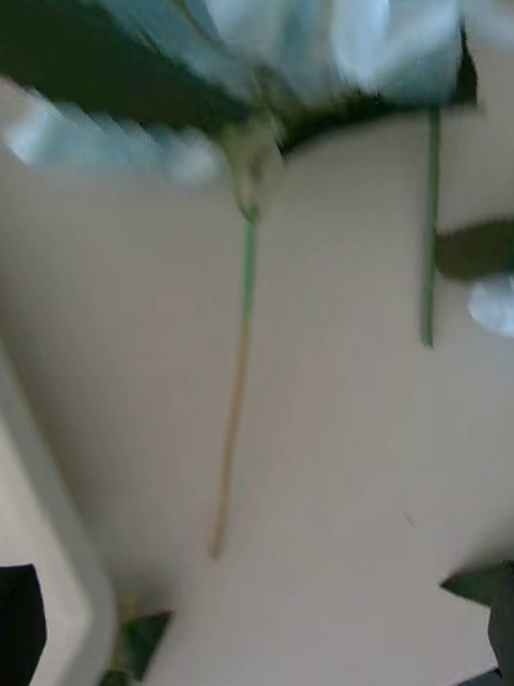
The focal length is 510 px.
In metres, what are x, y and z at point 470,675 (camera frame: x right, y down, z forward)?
(0.125, 0.195, 0.296)

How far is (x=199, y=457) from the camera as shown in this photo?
253 mm

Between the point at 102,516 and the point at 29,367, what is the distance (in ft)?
0.27

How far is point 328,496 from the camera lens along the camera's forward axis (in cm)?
26.5

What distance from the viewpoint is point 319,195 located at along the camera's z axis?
24.0 cm

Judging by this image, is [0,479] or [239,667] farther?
[239,667]

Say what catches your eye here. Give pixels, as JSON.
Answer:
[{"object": "blurred blue flower", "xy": [286, 7]}]

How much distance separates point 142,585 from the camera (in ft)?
0.85

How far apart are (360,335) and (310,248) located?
0.05 metres

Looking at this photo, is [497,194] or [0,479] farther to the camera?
[497,194]

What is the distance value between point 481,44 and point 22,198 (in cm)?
22.9

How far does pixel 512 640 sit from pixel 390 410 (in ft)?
0.56

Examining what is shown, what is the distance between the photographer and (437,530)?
0.28 meters

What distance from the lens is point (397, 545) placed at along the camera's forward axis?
27.5 centimetres

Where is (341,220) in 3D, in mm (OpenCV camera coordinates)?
(41, -60, 244)

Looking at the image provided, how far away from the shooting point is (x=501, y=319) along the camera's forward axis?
0.24 meters

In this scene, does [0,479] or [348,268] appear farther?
[348,268]

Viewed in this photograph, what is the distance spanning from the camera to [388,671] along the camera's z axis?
0.943 feet
